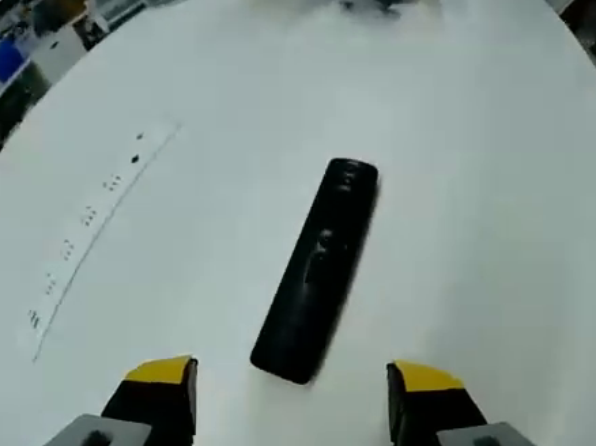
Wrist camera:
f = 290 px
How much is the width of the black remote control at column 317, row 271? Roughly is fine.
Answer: About 4 cm.
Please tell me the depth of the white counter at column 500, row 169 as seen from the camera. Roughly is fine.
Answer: 20 cm.
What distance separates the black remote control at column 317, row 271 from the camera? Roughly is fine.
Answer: Estimated at 17 cm.
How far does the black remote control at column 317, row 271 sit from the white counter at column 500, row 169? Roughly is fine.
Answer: They're about 18 cm apart.
